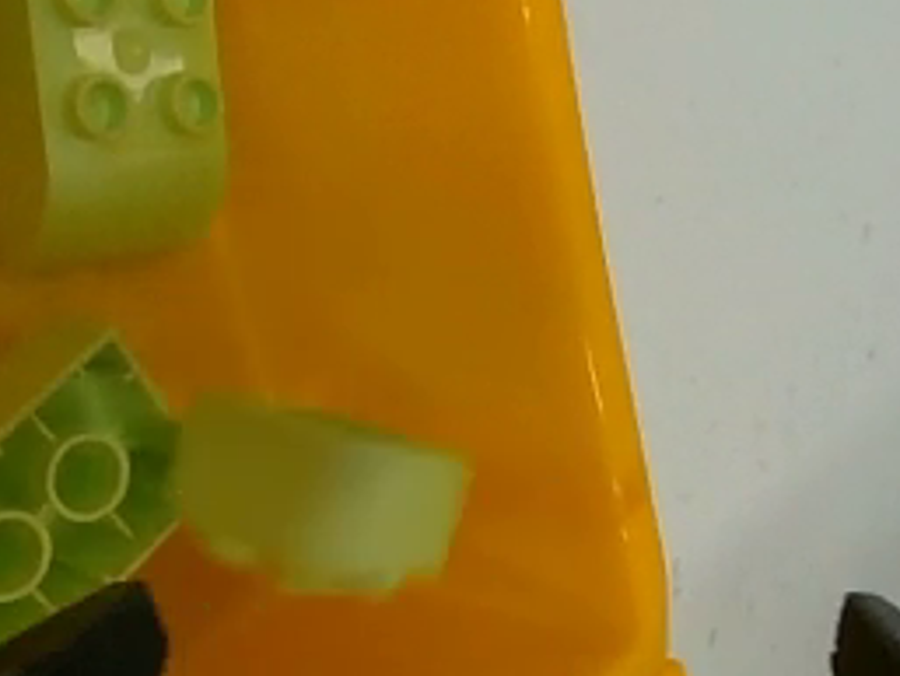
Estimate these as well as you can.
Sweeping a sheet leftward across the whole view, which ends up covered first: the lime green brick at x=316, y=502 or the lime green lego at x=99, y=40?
the lime green brick
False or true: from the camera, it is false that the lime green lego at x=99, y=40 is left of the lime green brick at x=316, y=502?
false
